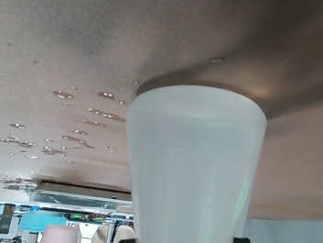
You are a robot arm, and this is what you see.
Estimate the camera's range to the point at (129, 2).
The point at (129, 2) lies at roughly 106 mm from the camera.
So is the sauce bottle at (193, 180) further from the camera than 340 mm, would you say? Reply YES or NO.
NO
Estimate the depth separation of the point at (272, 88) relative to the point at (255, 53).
Taking the point at (255, 53) as the reference, the point at (272, 88) is farther away by 26 mm.
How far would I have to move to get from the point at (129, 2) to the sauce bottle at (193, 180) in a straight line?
Straight-line distance, the point at (129, 2) to the sauce bottle at (193, 180): 70 mm.
